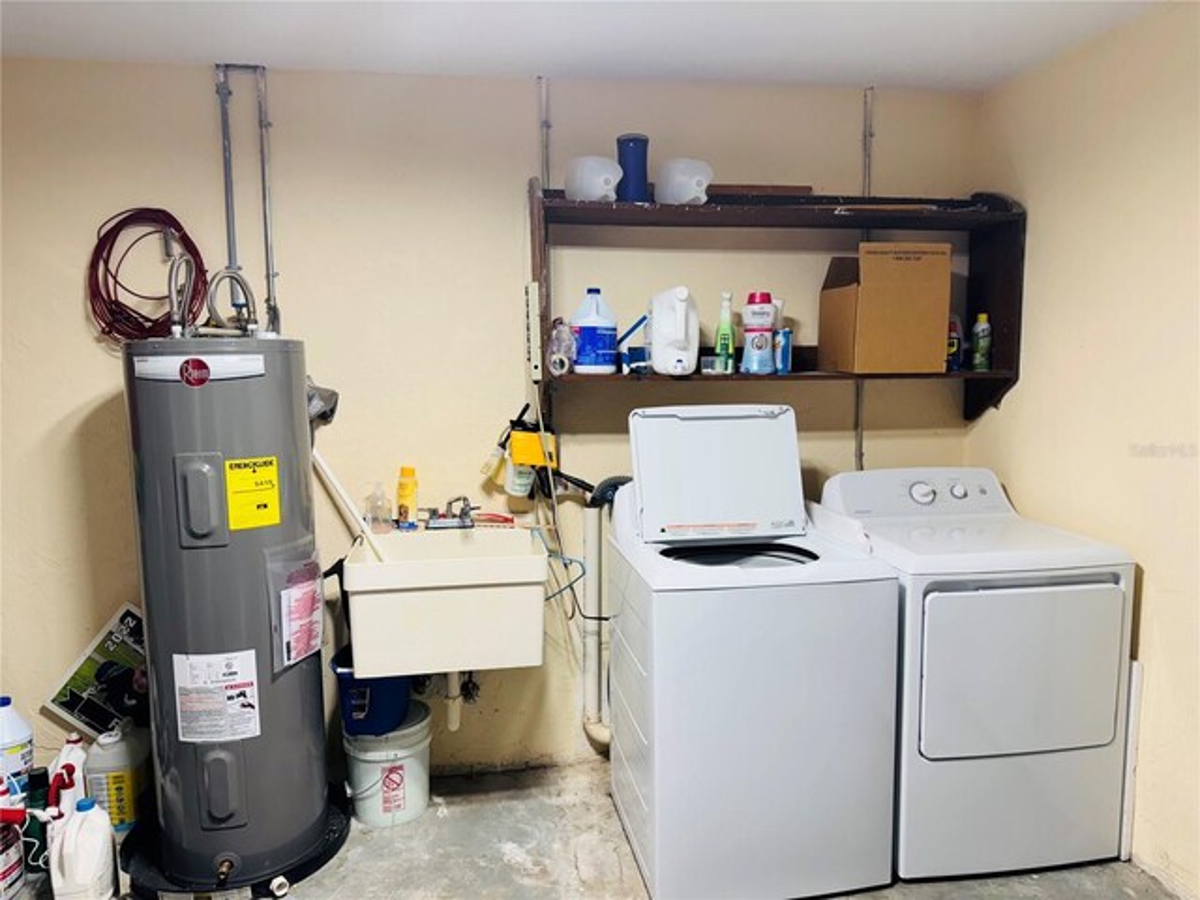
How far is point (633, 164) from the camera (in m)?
2.342
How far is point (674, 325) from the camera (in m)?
2.287
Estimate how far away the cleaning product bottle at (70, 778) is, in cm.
211.5
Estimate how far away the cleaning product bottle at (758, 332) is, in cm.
236.7
